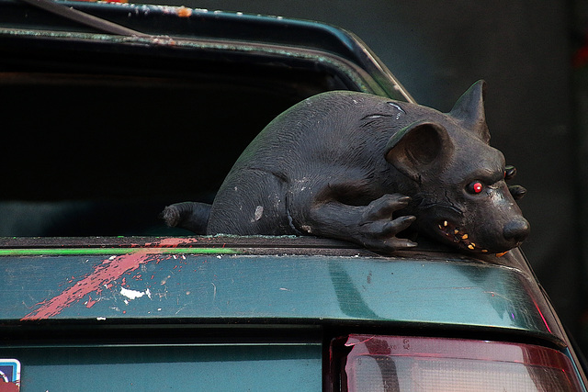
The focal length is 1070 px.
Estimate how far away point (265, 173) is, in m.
1.462
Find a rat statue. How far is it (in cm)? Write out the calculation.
Location: (369, 177)
Edge pixels: (163, 213), (513, 174)
Size in the image = sqrt((513 - 163)^2 + (213 - 174)^2) = 352 px
Real size: about 46.0 cm
Depth = focal length * real size / size in the image = 1070 * 46.0 / 352 = 139.8 cm
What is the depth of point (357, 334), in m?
1.158
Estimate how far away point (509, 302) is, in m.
1.206
